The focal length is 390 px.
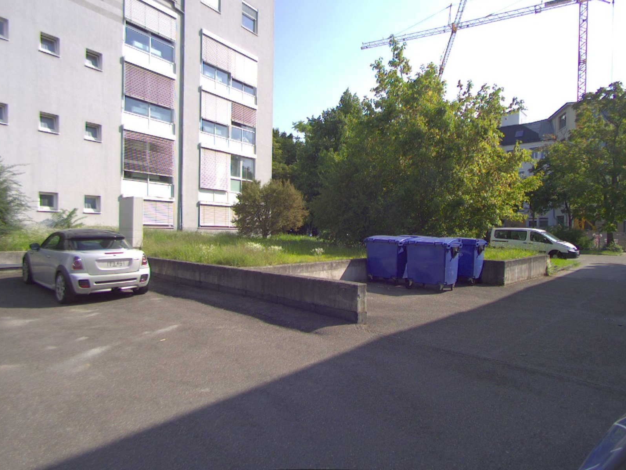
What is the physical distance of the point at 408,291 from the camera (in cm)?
958

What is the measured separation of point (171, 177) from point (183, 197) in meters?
1.21

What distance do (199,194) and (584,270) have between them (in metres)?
19.2

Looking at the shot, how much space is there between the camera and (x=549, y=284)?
1138 centimetres

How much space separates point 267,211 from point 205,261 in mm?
10572

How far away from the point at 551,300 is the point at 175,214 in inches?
683

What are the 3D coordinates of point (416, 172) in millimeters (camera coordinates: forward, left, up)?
(15506, -4118, 2429)

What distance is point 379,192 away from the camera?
15.4 m

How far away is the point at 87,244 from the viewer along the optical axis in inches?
293

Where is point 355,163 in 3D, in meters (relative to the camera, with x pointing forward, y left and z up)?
(16.45, -1.81, 2.94)

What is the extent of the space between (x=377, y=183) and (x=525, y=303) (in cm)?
811

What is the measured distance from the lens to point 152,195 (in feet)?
63.0

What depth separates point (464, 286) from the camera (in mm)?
10504

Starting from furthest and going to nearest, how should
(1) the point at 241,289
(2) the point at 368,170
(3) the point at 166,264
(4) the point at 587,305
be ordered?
(2) the point at 368,170 → (3) the point at 166,264 → (4) the point at 587,305 → (1) the point at 241,289

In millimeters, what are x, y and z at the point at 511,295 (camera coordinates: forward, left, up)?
(9474, -4844, -1406)

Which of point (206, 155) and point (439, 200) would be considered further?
point (206, 155)

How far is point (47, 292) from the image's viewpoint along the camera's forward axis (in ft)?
27.7

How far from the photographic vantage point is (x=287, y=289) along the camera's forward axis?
22.7 feet

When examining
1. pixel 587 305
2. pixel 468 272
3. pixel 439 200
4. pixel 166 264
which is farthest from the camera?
pixel 439 200

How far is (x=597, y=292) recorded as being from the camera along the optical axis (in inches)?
402

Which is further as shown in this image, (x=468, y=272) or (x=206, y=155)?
(x=206, y=155)

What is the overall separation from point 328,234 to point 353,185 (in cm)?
260
